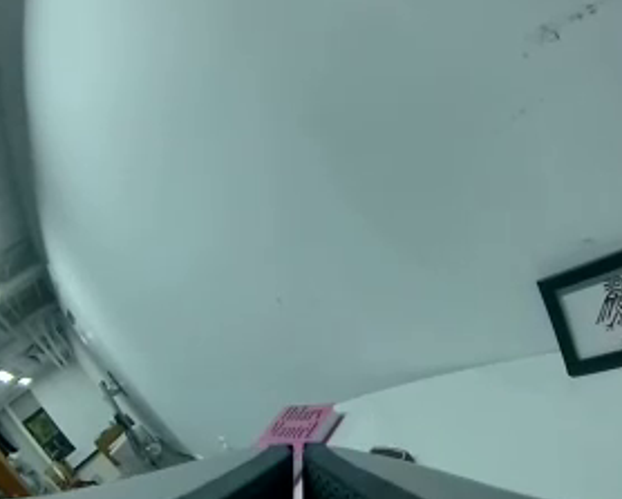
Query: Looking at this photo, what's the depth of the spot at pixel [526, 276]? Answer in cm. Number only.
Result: 35.1
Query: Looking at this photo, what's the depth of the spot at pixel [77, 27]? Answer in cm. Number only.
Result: 63.9
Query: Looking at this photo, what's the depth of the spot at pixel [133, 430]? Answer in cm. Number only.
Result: 341.1
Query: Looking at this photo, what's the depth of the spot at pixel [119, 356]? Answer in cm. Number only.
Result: 220.0
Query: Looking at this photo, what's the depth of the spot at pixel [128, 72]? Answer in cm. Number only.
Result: 60.5
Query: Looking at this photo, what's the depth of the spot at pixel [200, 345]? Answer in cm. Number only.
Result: 105.0
